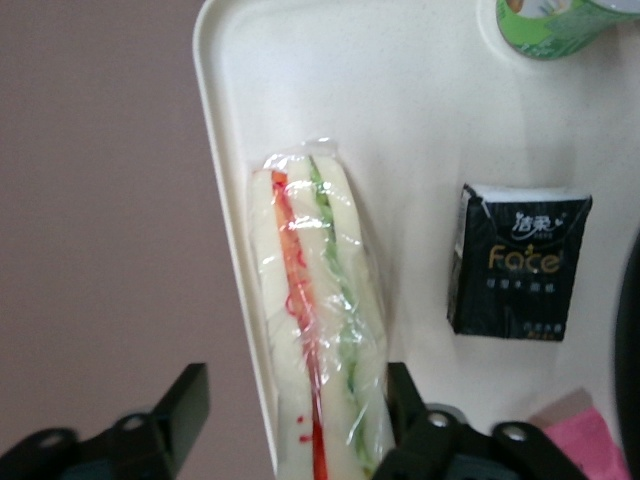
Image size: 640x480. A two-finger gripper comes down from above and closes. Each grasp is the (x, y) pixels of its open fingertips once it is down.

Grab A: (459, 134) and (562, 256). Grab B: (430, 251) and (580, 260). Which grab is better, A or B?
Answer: B

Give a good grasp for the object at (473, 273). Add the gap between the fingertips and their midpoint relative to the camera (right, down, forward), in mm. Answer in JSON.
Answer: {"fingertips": [[421, 291], [592, 219]], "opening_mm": 89, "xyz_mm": [91, 8, 195]}

